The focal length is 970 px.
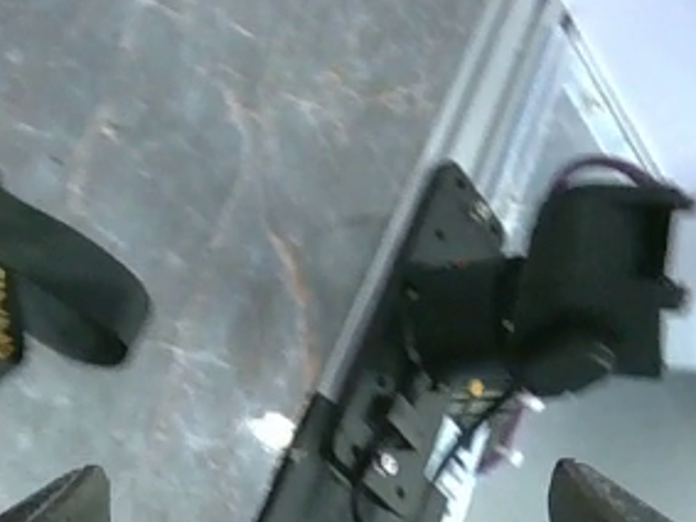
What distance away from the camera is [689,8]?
2.244 ft

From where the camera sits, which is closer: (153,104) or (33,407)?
(33,407)

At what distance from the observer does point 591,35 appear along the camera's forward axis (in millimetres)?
728

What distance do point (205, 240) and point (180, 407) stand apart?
7.5cm

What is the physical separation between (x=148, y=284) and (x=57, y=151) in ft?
0.207

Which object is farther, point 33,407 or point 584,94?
point 584,94

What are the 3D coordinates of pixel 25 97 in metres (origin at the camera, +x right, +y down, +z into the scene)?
(-0.121, -0.061, 0.369)

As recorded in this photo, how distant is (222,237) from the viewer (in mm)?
430

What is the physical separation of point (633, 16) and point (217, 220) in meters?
0.407

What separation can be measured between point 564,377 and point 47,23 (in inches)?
10.29

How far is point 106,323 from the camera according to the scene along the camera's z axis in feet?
1.179

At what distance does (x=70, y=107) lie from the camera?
1.254 feet

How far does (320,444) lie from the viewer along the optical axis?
0.451m

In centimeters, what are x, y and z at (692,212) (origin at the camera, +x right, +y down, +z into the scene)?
(14.5, -2.0, 41.2)

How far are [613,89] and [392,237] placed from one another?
0.310 metres

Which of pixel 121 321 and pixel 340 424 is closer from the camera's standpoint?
pixel 121 321

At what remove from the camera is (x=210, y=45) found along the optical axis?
1.463 ft

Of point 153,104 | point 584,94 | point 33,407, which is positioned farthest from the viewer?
point 584,94

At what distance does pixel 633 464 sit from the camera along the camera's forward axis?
2.264 feet

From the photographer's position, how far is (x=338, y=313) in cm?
48.0

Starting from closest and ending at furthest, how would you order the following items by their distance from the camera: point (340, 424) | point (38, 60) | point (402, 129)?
point (38, 60) < point (340, 424) < point (402, 129)

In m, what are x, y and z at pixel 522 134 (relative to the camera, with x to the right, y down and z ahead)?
(0.113, -0.080, 0.635)
